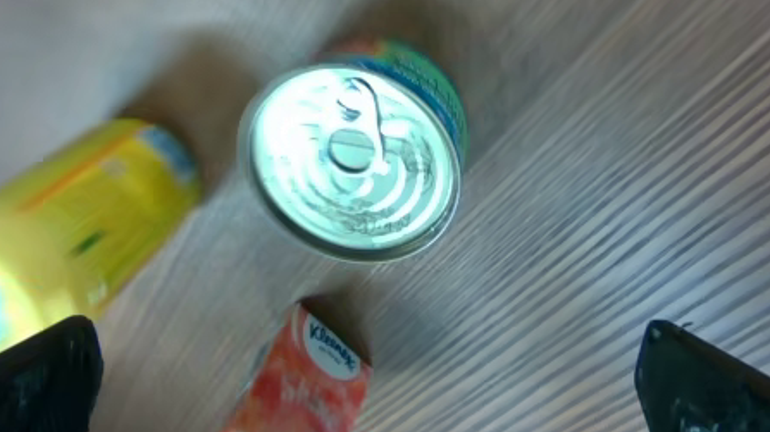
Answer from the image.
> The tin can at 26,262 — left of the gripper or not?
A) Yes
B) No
A
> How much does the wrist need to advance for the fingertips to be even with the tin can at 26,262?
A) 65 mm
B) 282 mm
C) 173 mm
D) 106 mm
A
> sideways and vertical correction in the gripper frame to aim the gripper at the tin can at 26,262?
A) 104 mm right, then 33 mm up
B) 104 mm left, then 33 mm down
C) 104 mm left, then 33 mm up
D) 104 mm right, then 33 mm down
B
